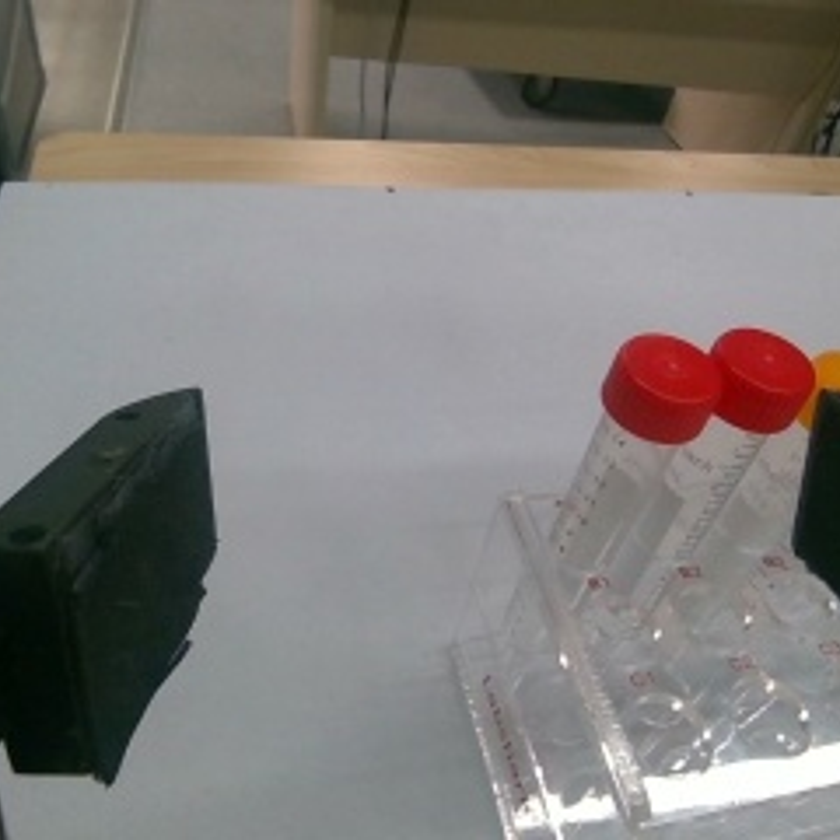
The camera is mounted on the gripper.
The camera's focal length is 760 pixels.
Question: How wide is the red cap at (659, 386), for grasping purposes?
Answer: 20 mm

